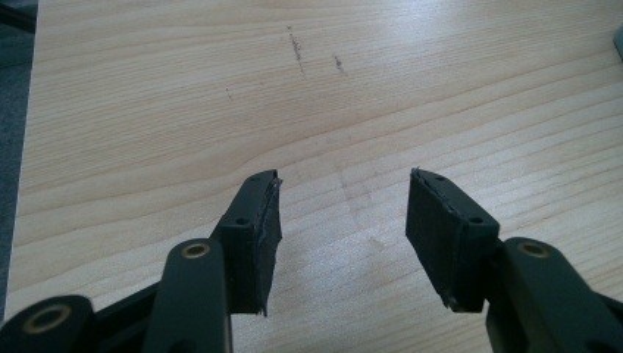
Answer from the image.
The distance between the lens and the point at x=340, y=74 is 0.18 metres.
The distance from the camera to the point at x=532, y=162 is 0.15 metres.
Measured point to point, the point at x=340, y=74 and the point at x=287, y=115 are 0.04 metres apart.
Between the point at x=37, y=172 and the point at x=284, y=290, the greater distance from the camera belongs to the point at x=37, y=172.
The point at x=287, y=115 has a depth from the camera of 0.17 metres.
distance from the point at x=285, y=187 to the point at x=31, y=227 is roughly 0.12 metres
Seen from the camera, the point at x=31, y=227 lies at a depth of 0.14 metres.
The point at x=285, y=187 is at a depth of 0.15 metres.
